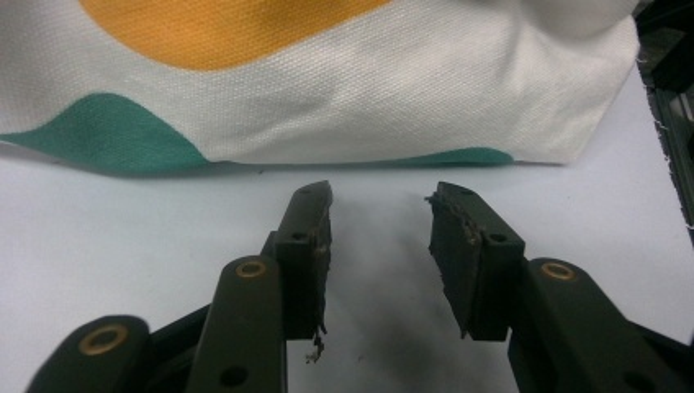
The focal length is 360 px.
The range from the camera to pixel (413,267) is 0.116 m.
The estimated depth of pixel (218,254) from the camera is 0.114 m.
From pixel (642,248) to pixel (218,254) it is 0.144 m.
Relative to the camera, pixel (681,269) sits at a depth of 0.119 m.
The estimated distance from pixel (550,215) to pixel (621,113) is 0.067 m.
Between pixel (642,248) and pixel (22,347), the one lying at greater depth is pixel (642,248).
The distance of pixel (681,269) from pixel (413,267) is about 0.091 m.
